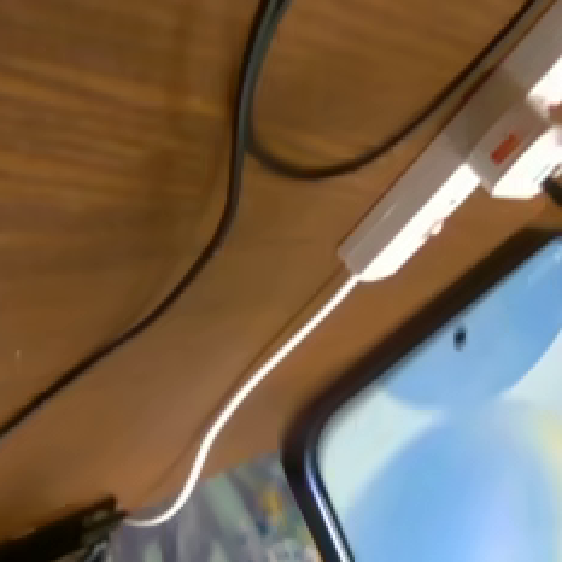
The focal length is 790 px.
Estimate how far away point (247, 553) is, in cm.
112.4
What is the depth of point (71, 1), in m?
0.204
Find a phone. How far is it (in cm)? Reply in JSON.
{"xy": [447, 457], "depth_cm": 14.1}
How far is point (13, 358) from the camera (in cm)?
33.6
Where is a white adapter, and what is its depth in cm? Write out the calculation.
Pixel: (502, 148)
Opposite edges: (452, 118), (538, 192)
Span in the image = √((538 − 452)² + (192 − 118)²) = 113 px
Actual span ≈ 6.5 cm
Depth = focal length × actual span ÷ span in the image = 790 × 6.5 ÷ 113 = 45.4 cm
